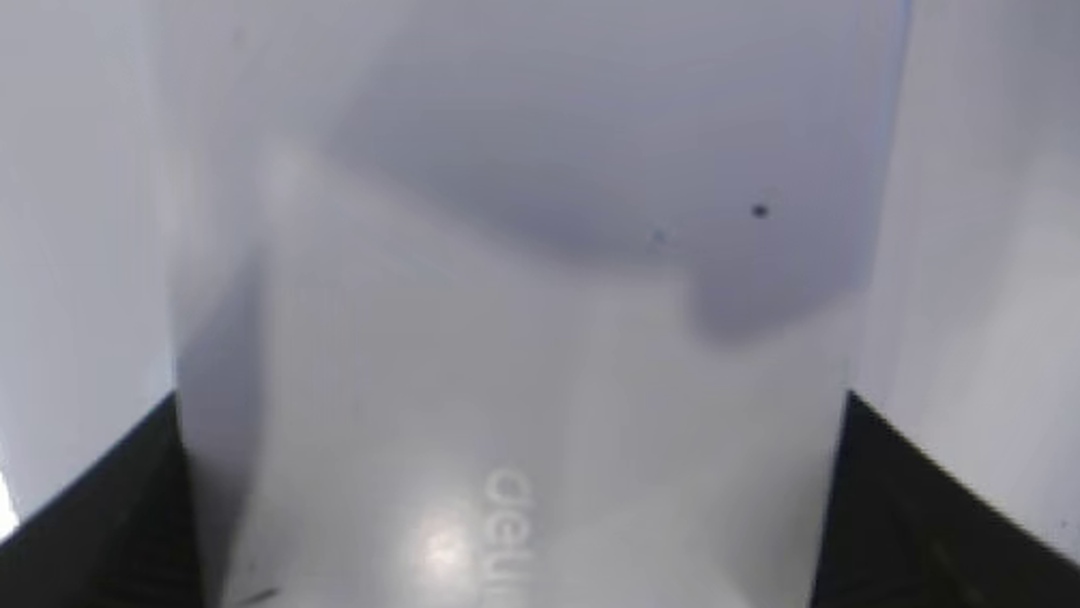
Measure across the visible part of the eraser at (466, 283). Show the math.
True span ~ 5.9 cm
Opposite edges: (174, 283), (862, 283)
Span in pixels = 862 - 174 = 688 px
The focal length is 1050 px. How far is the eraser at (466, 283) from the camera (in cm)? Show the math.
Depth = focal length * true span / span in pixels = 1050 * 5.9 / 688 = 9.0 cm
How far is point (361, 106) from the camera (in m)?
0.085
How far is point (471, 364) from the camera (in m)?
0.092
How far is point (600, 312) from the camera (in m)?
0.090
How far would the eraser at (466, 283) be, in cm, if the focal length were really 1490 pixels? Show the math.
Depth = focal length * true span / span in pixels = 1490 * 5.9 / 688 = 12.8 cm
